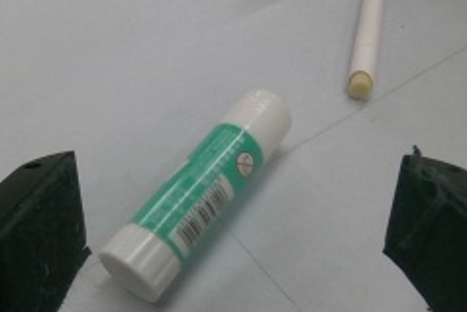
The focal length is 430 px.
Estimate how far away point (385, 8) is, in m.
0.257
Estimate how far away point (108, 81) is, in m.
0.217
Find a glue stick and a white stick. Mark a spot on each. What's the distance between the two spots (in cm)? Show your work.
Glue stick: at (146, 254), depth ≈ 13.8 cm
White stick: at (367, 32), depth ≈ 22.8 cm
Offset in the image plane ≈ 15.5 cm
Depth offset = 22.8 − 13.8 = 9.0 cm
Distance = √(offset in the image plane² + depth offset²) = √(15.5² + 9.0²) = 17.9 cm
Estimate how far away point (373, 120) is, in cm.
20.5
